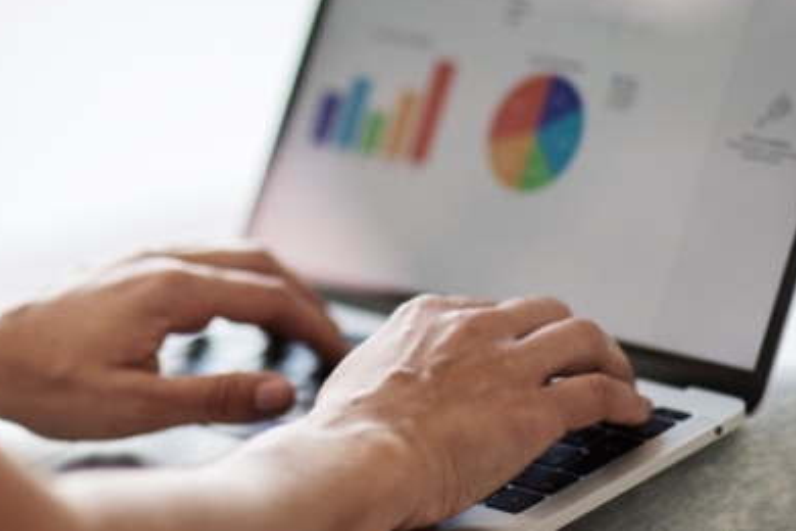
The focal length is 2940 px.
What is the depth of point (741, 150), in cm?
144.8
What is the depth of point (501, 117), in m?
1.53
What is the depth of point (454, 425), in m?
1.21
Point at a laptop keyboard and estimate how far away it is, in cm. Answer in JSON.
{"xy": [311, 376], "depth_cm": 142.2}
